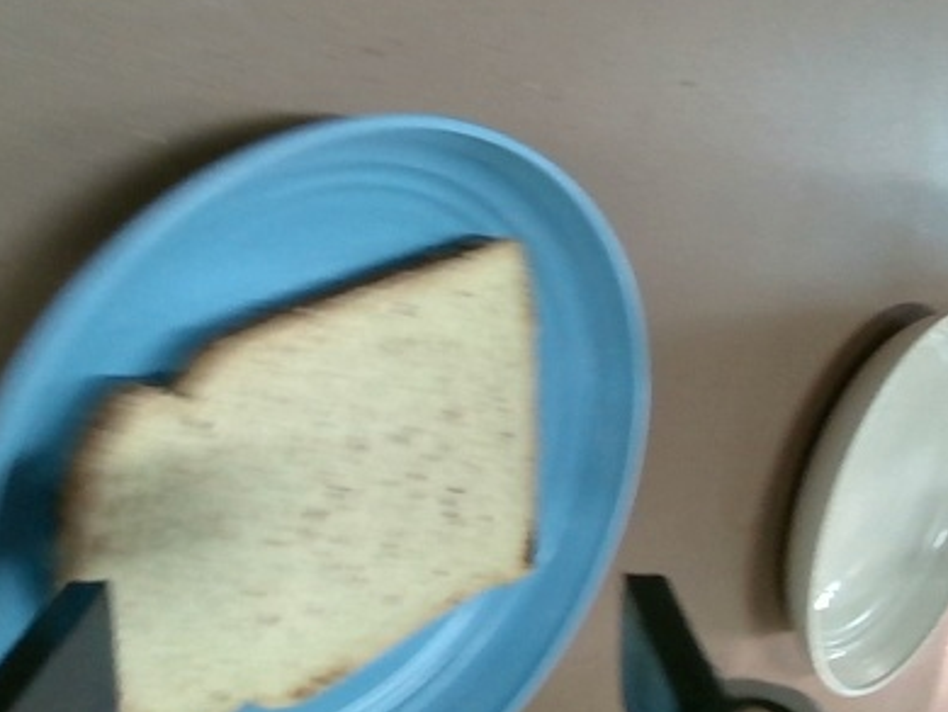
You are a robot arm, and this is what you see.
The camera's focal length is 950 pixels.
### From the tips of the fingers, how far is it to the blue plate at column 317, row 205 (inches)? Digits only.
3.9

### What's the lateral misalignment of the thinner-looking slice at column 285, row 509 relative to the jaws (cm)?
2.5 to the left

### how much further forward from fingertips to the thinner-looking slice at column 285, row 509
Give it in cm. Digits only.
6.5

